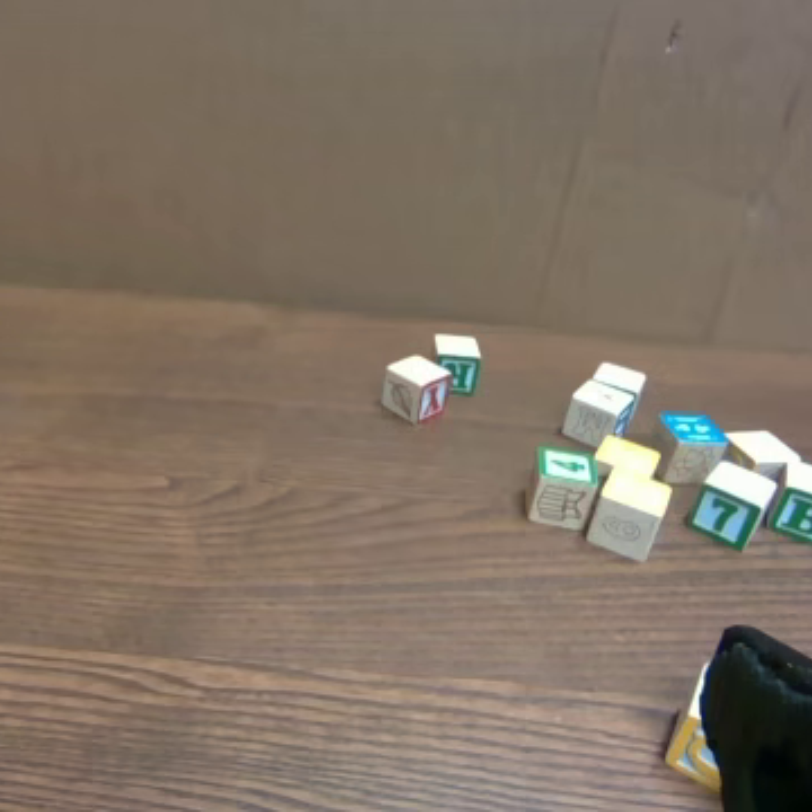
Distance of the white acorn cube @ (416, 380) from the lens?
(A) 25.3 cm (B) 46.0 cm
(B) 46.0 cm
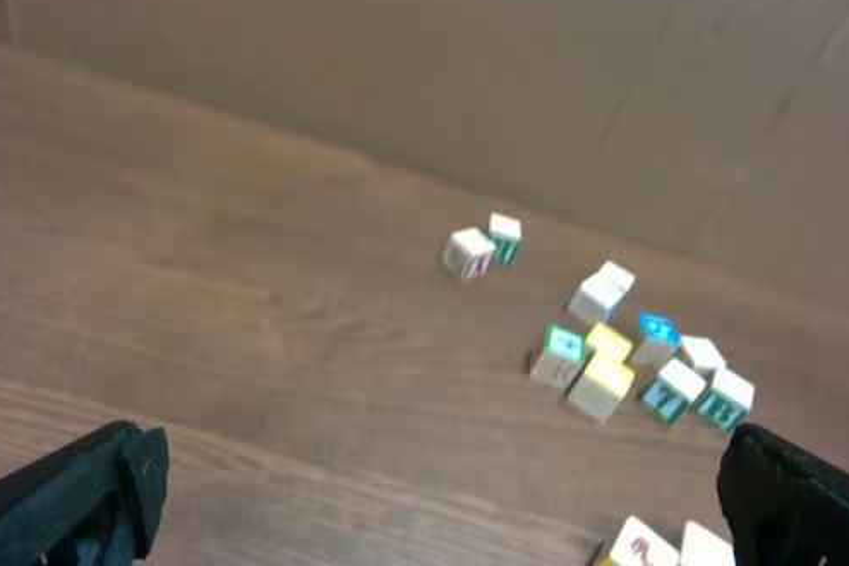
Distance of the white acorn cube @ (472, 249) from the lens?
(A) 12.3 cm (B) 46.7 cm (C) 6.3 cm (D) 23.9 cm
(B) 46.7 cm
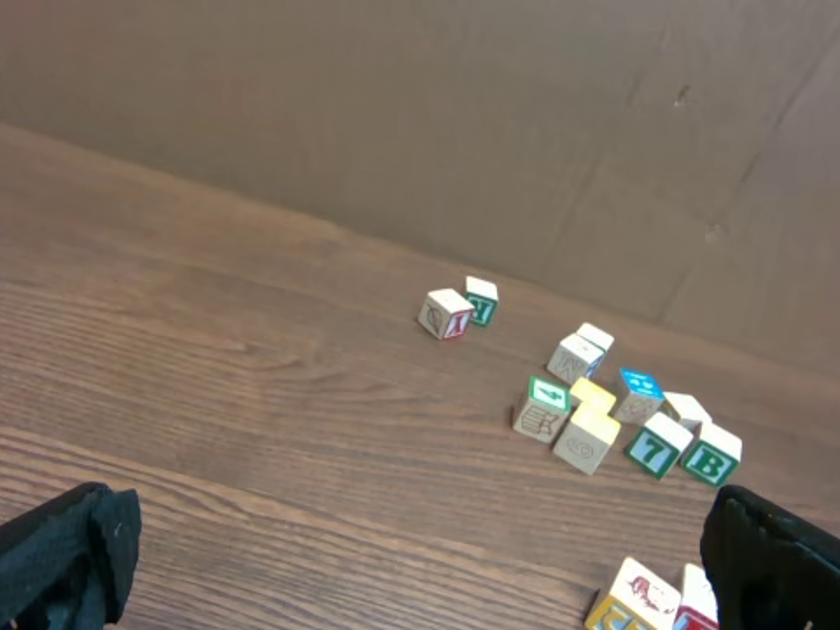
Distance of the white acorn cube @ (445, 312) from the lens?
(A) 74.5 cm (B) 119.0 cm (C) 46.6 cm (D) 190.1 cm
(C) 46.6 cm
